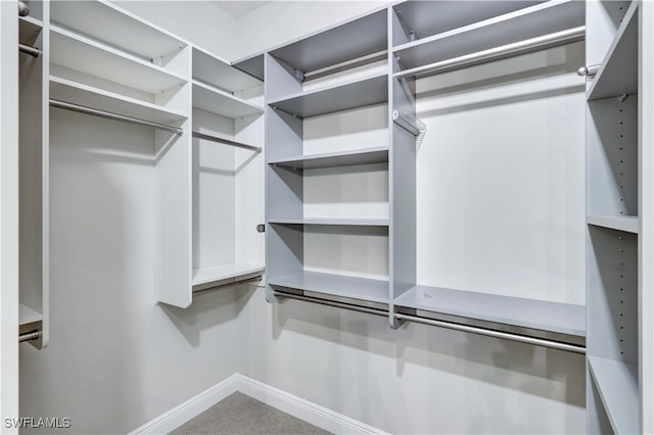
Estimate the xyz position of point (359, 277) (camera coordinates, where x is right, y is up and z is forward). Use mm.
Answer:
(195, -362, 1941)

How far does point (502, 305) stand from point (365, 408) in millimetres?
1075

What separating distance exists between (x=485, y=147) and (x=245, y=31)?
6.47 ft

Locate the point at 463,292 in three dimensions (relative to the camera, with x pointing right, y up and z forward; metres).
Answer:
(0.69, -0.38, 1.62)

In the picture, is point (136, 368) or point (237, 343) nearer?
point (136, 368)

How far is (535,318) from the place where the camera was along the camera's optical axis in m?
1.27

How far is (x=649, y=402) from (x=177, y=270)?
1.92 m

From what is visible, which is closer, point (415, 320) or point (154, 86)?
point (415, 320)

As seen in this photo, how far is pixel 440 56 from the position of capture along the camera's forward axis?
1.60 m

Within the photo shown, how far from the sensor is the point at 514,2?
140 cm

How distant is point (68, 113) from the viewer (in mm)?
1596

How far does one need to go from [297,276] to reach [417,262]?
2.42ft

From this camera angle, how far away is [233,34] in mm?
2455

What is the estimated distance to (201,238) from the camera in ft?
7.23

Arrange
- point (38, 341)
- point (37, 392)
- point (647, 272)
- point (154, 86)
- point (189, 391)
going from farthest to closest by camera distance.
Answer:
point (189, 391) > point (154, 86) > point (37, 392) > point (38, 341) > point (647, 272)

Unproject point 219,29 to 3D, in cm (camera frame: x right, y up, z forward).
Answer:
(-79, 138, 235)

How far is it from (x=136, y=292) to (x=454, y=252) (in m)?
1.80

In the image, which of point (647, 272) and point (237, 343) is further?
point (237, 343)

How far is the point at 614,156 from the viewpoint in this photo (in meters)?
1.08

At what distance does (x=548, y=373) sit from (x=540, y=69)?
1.37m

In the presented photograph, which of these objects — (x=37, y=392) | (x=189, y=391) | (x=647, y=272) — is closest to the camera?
(x=647, y=272)

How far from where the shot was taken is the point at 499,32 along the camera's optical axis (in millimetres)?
1375

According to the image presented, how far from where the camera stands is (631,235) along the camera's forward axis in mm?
1070
